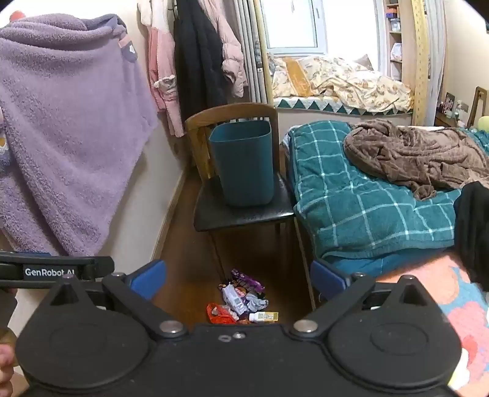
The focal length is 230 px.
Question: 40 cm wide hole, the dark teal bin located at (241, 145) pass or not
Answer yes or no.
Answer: Yes.

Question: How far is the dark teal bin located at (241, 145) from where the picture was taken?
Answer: 75.3 cm.

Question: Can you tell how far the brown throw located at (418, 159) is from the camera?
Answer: 71.8 cm.

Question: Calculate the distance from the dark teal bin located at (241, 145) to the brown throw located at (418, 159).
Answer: 74.0 cm.

